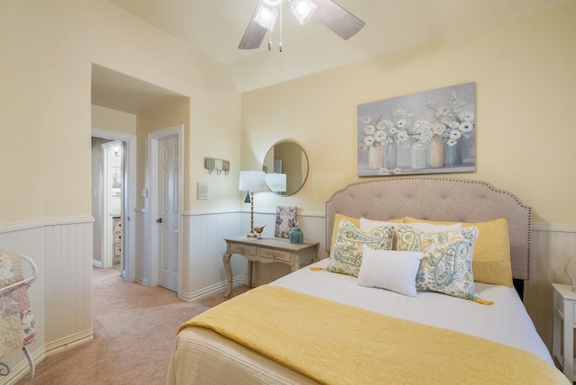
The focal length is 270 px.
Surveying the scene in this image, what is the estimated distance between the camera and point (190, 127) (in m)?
3.08

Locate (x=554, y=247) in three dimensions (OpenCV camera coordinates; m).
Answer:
(1.95, 0.40, 1.98)

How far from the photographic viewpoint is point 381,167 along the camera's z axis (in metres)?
2.61

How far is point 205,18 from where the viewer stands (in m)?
2.54

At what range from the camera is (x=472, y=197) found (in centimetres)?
214

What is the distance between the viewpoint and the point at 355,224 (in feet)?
7.87

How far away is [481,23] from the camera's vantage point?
2.18 m

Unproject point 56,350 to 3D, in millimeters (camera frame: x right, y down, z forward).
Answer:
(-1817, 1238, 2123)

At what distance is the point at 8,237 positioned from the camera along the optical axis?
5.75 ft

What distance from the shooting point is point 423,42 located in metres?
2.43

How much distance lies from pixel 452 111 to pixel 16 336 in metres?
3.28

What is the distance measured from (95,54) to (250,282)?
288 cm

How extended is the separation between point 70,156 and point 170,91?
1182mm

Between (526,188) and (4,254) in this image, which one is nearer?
(4,254)

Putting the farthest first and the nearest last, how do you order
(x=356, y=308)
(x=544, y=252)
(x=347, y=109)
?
(x=347, y=109), (x=544, y=252), (x=356, y=308)

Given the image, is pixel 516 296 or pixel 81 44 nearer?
pixel 516 296

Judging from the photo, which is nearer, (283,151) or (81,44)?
(81,44)

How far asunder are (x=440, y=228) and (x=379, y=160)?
90 centimetres

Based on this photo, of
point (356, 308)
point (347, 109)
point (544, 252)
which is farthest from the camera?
point (347, 109)

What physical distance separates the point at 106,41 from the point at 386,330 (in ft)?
9.91

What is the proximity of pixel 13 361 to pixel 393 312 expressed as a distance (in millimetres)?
2427

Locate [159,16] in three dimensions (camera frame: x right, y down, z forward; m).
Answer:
(-1.19, -1.64, 2.52)

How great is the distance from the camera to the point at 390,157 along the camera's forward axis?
257 centimetres
